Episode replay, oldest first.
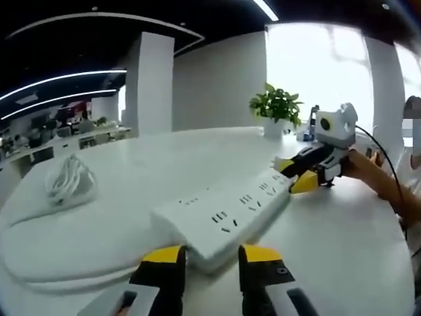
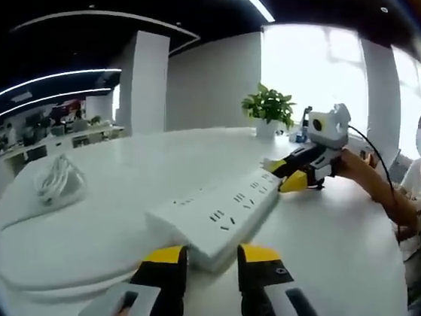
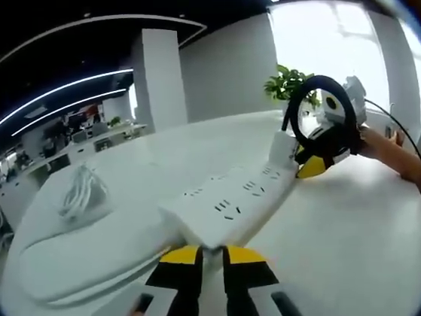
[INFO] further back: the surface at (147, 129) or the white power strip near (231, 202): the surface at (147, 129)
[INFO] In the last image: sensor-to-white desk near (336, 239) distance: 10.7cm
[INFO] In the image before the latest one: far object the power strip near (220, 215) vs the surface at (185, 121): the surface at (185, 121)
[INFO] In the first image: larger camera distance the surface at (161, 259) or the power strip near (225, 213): the power strip near (225, 213)
